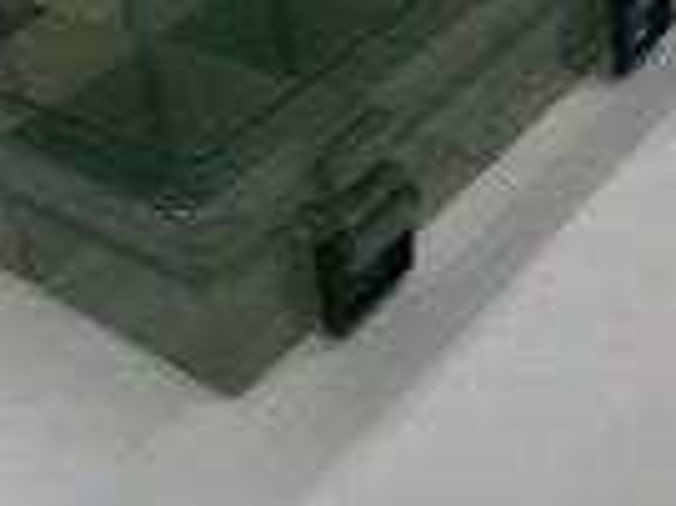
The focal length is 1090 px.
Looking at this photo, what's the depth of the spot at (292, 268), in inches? ~8.6 in
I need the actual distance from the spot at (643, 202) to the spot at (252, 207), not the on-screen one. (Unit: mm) ~102 mm
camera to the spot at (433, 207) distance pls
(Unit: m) ~0.260 m
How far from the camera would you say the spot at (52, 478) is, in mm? ~210 mm
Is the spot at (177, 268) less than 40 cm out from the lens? yes
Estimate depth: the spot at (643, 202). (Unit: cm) ~26.1 cm
